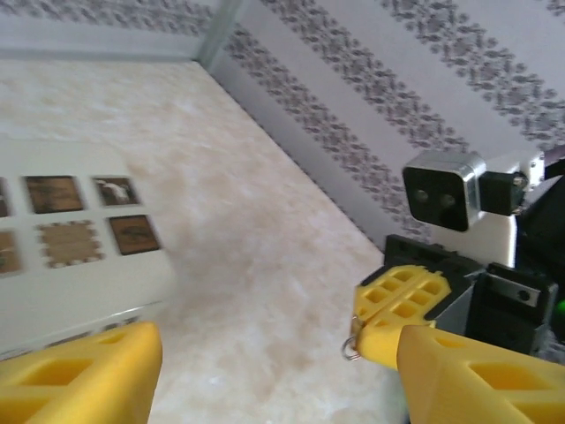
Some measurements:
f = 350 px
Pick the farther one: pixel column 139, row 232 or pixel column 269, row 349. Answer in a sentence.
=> It's pixel column 269, row 349.
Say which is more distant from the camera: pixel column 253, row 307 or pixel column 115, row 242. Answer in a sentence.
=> It would be pixel column 253, row 307.
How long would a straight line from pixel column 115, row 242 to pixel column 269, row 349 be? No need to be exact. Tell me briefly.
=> Best guess: 22 centimetres.
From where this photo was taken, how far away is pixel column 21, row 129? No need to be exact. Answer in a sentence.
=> The camera is 40 centimetres from pixel column 21, row 129.
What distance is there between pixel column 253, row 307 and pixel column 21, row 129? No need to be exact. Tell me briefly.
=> Just about 35 centimetres.
